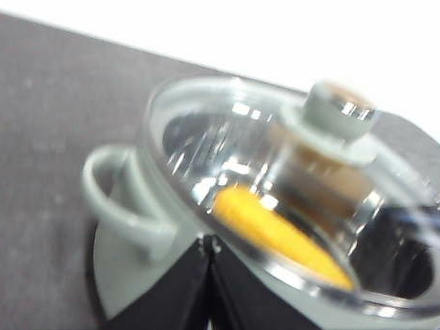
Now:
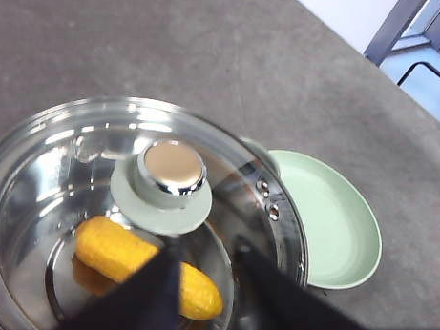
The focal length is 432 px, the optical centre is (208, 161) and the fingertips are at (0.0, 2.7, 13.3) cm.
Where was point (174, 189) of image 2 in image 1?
[348, 109]
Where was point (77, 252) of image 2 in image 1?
[216, 204]
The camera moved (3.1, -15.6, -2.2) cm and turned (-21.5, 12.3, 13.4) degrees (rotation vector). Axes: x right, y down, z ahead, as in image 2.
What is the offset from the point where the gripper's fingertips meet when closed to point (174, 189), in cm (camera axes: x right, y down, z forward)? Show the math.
Same point in image 1: (348, 109)
Lens distortion: small
Corrected for the turn = (348, 109) rotated by (21.5, -12.3, -13.4) degrees = (225, -89)
Parallax in y = -89 − 189 = -278 px
Pixels from centre = -89 − 161 = -250 px
Depth = (focal length × move down − pixels from centre × move ahead) ÷ parallax = (432 × (-15.6) − (-250) × (-2.2)) ÷ (-278) = (-6739.2 − 550) ÷ (-278) = -7289.2 ÷ (-278) = 26.2 cm
Right of the camera = (x − centre x) × depth ÷ focal length = (174 − 208) × 26.2 ÷ 432 = -2.1 cm
Down from the camera = (y − centre y) × depth ÷ focal length = (189 − 161) × 26.2 ÷ 432 = 1.7 cm
From the fingertips = (right, down, depth) − fingertips = (-2.1, 1.7, 26.2) − (0.0, 2.7, 13.3) = (-2.1, -1.0, 12.9) cm
Would the fingertips close on that exact spot? no
